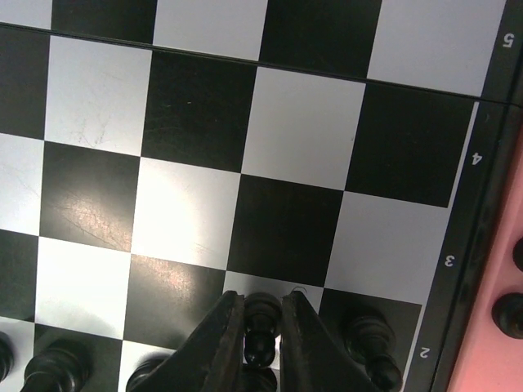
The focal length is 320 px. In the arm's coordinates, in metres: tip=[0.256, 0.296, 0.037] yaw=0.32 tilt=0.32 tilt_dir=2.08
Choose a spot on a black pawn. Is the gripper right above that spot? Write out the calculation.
Black pawn: pixel (262, 305)
Going straight down, the gripper lands at: (265, 308)
Offset right in the picture ≈ -0.001 m
Offset up in the picture ≈ 0.000 m
Picture right, in the arm's axes = (cos(yaw), sin(yaw)) = (cos(0.32), sin(0.32)) = (0.949, 0.315)
Picture up, in the arm's axes = (-sin(yaw), cos(yaw)) = (-0.315, 0.949)
Move = offset right · picture right + offset up · picture up = -0.001 · (0.949, 0.315) + 0.000 · (-0.315, 0.949) = (-0.001, 0.000) m
Goal = tip + move = (0.256, 0.296) + (-0.001, 0.000) = (0.255, 0.296) m
Length of the move = √((-0.001)² + 0.000²) = 0.001 m
Lined up (within 0.02 m)? 0.001 < 0.02, so yes
